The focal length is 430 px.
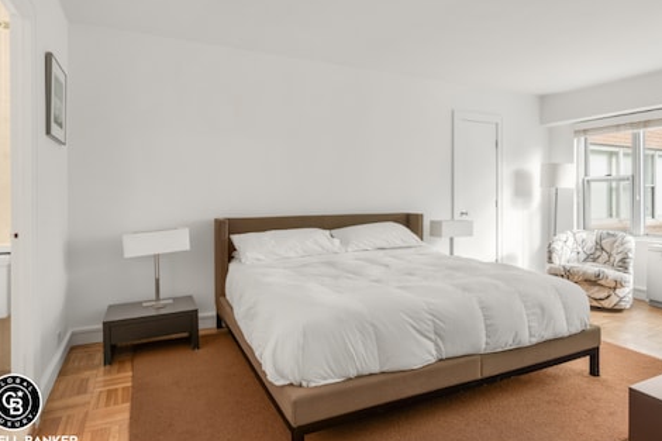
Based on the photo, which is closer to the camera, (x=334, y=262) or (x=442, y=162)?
(x=334, y=262)

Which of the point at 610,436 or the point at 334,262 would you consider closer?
the point at 610,436

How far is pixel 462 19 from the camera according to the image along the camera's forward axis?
10.2ft

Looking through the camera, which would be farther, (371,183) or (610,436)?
(371,183)

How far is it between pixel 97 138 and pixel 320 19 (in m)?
2.02

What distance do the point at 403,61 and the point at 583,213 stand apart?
3286mm

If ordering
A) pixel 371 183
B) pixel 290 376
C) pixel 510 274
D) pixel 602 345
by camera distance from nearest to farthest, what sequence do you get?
pixel 290 376, pixel 510 274, pixel 602 345, pixel 371 183

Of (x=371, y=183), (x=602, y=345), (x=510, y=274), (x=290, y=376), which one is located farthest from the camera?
(x=371, y=183)

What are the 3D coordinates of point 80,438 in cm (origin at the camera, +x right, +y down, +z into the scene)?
(-123, 107, 226)

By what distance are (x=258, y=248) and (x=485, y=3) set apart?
253cm

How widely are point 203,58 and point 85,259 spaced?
1.95 meters

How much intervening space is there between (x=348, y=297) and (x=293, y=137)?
7.48 ft

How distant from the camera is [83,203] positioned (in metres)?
3.50

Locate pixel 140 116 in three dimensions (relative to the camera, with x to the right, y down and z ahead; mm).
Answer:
(-1589, -883, 3612)

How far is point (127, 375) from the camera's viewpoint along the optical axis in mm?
2994

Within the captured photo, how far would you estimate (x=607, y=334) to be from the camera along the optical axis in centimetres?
365

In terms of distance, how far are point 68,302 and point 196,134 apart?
1.66 m

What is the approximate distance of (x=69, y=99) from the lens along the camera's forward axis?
3417mm

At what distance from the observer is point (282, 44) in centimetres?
374

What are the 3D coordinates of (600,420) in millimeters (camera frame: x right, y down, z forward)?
(1446, 1064, 2277)

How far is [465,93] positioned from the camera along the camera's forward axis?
16.7 feet

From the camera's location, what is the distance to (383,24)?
3.25 metres

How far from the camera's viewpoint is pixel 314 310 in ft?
6.93
